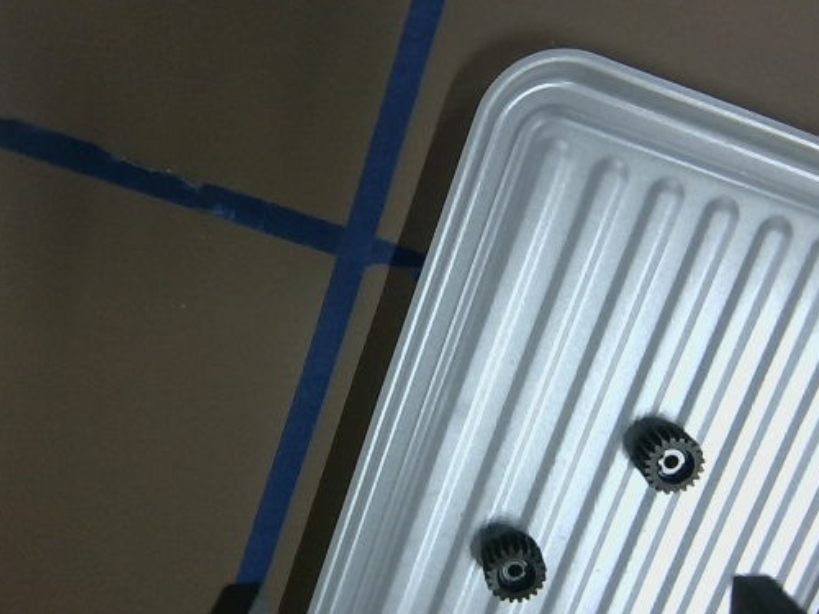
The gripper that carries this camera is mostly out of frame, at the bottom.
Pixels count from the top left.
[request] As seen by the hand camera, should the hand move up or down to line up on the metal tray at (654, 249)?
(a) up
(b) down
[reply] a
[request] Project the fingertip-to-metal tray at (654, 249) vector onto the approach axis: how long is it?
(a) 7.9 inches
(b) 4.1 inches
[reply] b
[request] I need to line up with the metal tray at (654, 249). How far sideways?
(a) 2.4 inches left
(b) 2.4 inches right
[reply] b
